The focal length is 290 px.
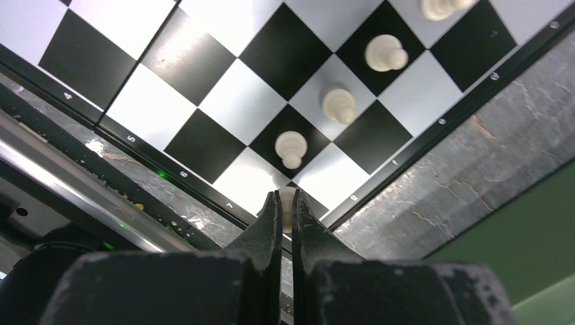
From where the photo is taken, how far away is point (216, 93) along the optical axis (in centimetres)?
14.2

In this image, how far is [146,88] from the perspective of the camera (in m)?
0.139

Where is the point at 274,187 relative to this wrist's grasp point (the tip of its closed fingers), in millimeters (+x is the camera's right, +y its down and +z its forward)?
(-8, -5, 18)

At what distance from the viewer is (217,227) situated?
199mm

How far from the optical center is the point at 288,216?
114 millimetres

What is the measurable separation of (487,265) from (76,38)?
0.840 ft

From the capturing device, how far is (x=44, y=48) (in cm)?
12.9

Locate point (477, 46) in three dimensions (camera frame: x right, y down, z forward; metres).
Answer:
(0.088, -0.056, 0.138)

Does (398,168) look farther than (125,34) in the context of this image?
Yes

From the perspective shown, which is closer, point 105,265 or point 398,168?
point 105,265

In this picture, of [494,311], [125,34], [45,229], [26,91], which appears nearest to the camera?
[494,311]

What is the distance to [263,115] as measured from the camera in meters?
0.148

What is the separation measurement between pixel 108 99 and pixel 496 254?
24.1 centimetres

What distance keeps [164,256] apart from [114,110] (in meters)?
0.136

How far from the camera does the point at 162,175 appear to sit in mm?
161

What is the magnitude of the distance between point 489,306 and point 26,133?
0.778ft

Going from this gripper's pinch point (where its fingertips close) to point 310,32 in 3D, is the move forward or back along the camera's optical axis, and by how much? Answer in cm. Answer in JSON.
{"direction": "back", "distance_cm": 1.8}

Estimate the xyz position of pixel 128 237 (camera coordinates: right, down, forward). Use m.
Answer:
(-0.112, 0.051, 0.199)

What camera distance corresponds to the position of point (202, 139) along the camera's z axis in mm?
152

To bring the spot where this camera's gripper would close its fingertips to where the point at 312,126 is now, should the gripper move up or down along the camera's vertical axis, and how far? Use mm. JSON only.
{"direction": "up", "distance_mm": 37}

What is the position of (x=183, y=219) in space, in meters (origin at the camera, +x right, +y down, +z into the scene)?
(-0.080, 0.041, 0.215)

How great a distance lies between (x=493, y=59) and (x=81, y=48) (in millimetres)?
192

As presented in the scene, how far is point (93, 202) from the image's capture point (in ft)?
0.610

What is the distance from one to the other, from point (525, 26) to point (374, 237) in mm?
149

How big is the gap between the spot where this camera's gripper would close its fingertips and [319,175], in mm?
26

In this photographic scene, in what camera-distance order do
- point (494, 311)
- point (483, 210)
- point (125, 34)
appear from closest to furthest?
point (494, 311) < point (125, 34) < point (483, 210)
